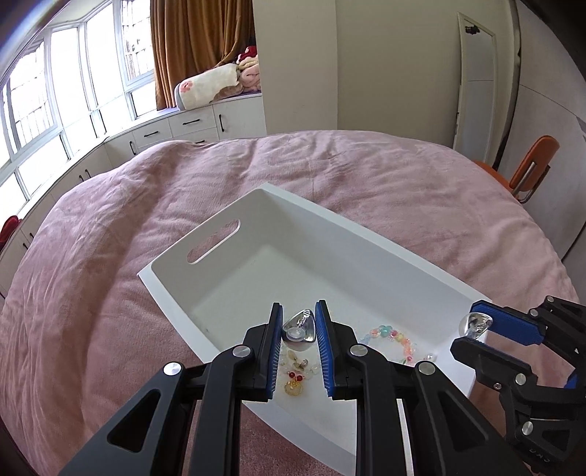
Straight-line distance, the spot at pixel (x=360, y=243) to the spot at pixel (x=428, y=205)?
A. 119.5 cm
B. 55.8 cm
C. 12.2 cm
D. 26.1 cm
D.

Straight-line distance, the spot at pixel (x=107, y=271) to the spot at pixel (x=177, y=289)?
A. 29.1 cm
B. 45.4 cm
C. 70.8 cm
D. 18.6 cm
D.

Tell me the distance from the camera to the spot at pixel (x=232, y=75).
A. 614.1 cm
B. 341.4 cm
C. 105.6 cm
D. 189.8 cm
C.

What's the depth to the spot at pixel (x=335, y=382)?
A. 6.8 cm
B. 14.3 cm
A.

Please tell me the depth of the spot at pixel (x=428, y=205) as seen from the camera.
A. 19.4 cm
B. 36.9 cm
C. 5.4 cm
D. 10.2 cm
B.

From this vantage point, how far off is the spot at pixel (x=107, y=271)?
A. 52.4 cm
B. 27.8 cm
B.

